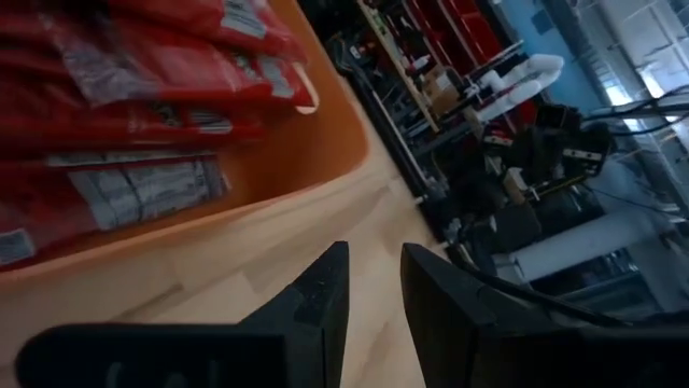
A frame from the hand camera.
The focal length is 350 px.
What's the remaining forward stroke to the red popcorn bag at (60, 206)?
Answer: about 56 millimeters
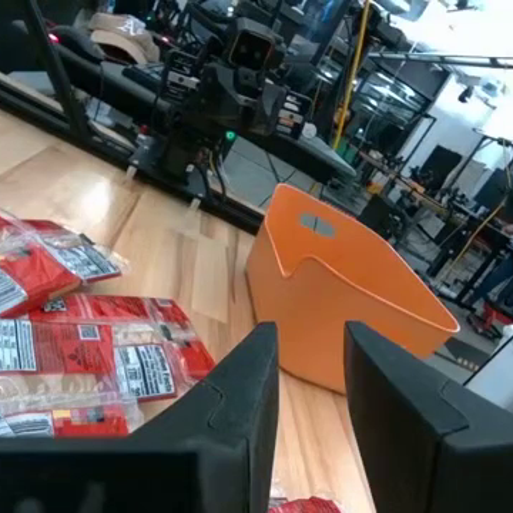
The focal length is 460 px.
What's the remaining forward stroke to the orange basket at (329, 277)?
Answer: about 285 millimeters
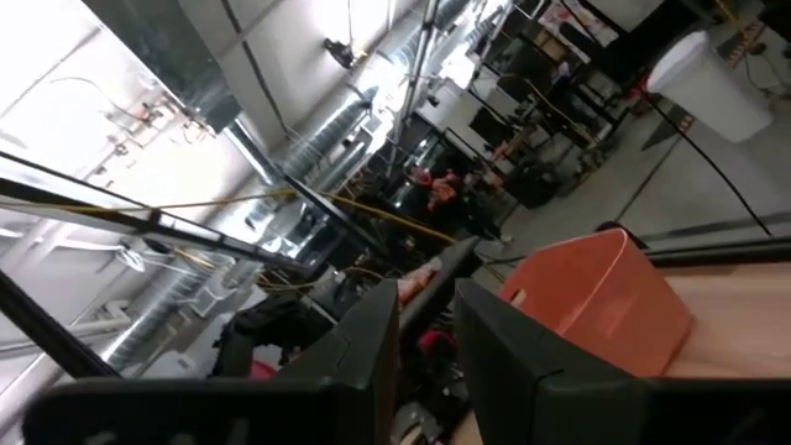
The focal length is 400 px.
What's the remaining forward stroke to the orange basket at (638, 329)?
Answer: about 255 millimeters
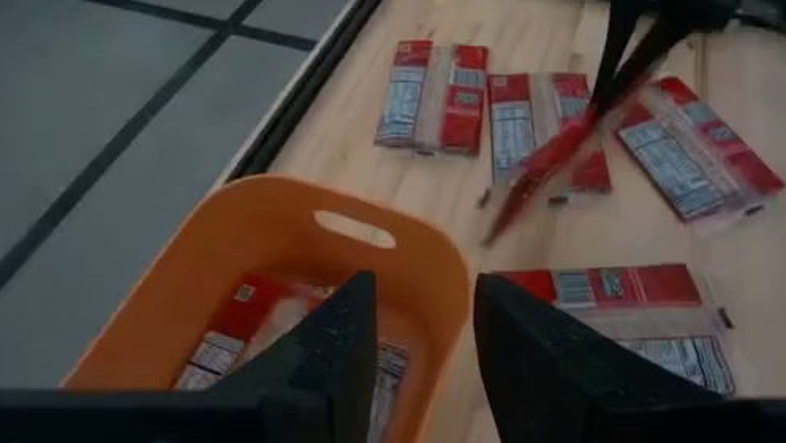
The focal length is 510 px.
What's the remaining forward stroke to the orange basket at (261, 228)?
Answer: about 247 millimeters
